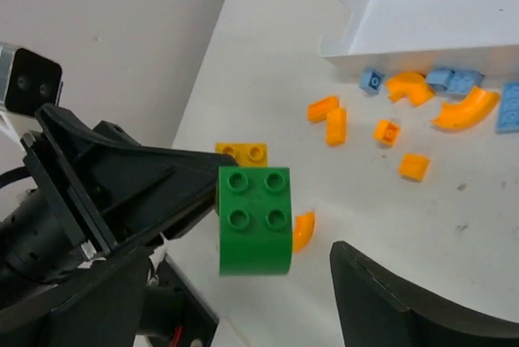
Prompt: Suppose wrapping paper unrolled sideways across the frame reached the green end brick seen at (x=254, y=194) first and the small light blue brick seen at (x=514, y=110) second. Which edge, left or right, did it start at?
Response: left

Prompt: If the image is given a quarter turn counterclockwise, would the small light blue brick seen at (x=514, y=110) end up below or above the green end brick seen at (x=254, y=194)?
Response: above

